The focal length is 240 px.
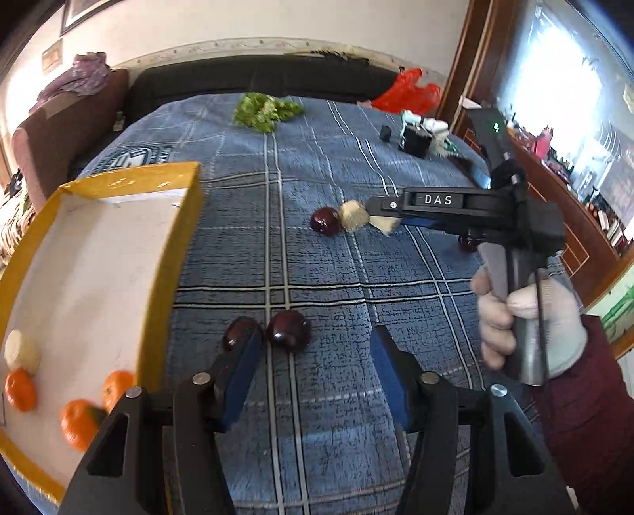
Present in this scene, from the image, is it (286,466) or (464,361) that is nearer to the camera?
(286,466)

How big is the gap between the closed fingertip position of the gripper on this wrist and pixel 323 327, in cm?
4.4

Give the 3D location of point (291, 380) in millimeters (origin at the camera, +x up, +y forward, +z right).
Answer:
(-74, 145, -16)

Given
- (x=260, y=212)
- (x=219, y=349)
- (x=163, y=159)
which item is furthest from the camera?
(x=163, y=159)

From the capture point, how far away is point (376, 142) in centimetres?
41.7

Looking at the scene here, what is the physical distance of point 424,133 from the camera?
0.38 meters

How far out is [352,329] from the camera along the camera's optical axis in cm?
17.6

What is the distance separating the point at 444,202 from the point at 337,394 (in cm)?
14.6

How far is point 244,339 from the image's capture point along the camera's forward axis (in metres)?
0.10

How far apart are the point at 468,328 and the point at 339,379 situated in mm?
132

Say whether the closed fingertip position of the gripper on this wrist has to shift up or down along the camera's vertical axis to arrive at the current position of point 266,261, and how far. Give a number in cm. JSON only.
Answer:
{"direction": "up", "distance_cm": 3.9}

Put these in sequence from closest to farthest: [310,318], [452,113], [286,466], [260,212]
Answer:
[286,466], [310,318], [260,212], [452,113]

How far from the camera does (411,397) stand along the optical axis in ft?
0.23

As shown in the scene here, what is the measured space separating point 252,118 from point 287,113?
74mm

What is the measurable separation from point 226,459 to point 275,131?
0.46 metres

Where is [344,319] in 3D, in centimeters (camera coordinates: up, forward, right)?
(-4.0, 18.0, 2.2)

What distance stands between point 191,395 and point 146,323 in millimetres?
72

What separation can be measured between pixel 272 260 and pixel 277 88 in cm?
138.4

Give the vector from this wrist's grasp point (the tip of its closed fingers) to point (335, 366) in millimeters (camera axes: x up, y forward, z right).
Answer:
(-33, 25, 14)

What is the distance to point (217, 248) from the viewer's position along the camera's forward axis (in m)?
0.20

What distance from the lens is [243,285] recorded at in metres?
0.19

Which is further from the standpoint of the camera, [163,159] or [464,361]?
[163,159]

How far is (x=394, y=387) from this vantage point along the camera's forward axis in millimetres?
82

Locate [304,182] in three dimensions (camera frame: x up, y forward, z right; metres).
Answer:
(0.100, 0.277, -0.013)

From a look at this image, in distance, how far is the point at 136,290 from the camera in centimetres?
16.0

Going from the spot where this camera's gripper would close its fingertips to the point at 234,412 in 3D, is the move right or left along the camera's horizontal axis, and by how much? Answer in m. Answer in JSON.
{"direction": "left", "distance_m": 0.027}

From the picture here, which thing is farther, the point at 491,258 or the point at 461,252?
the point at 461,252
